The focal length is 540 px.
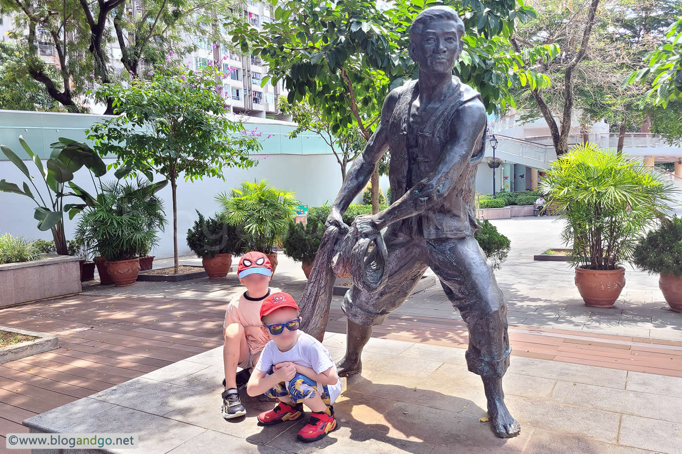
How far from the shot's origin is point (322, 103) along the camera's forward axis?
7.31 metres

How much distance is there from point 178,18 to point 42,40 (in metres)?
13.2

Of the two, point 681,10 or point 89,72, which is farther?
point 89,72

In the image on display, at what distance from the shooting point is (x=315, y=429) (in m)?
2.84

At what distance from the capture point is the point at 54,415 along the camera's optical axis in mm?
3209

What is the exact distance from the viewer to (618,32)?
2005 centimetres

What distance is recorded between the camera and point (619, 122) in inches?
932

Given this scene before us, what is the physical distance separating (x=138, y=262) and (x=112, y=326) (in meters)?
3.64

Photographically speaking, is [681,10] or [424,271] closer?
[424,271]

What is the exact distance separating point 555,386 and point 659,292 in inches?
222

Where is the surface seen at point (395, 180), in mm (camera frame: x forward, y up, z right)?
(3188, 274, 323)

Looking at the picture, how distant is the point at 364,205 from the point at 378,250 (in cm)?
1605

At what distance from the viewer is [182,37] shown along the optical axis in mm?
20172

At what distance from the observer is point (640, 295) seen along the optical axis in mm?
7906

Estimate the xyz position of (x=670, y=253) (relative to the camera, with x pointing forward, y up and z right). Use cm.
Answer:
(655, -32, 403)

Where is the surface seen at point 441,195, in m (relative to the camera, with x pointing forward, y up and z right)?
(2.69, 0.16, 0.50)

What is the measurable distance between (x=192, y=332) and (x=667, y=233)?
596 centimetres

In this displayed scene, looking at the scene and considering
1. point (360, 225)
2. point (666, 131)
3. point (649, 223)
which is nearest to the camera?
point (360, 225)

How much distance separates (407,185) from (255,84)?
43.6 meters

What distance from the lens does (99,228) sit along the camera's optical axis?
9.43 meters

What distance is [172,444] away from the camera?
2803mm

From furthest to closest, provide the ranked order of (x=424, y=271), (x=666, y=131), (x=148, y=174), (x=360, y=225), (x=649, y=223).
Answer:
(x=666, y=131) → (x=148, y=174) → (x=649, y=223) → (x=424, y=271) → (x=360, y=225)

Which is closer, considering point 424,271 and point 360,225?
point 360,225
